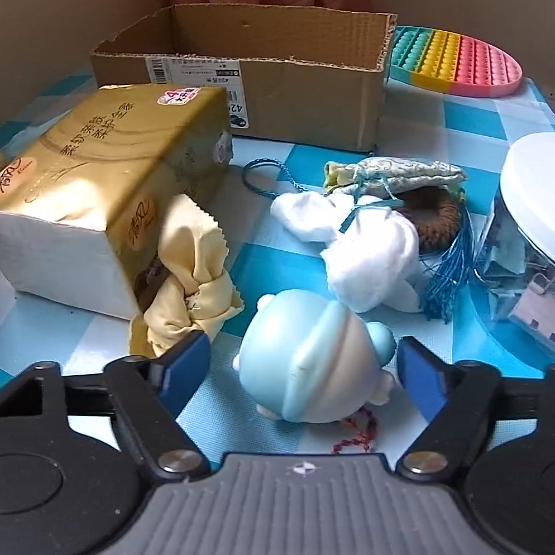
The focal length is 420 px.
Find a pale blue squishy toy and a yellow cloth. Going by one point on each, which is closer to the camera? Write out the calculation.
Pale blue squishy toy: at (310, 362), depth ~ 12.3 cm
Yellow cloth: at (199, 296), depth ~ 16.7 cm
Compare the depths: 12.3 < 16.7
Closer: pale blue squishy toy
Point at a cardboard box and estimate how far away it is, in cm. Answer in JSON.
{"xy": [304, 74], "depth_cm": 24.9}
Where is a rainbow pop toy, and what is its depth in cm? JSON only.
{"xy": [444, 61], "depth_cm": 40.7}
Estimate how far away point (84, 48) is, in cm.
45.0
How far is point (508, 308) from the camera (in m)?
0.172
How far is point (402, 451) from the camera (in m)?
0.141
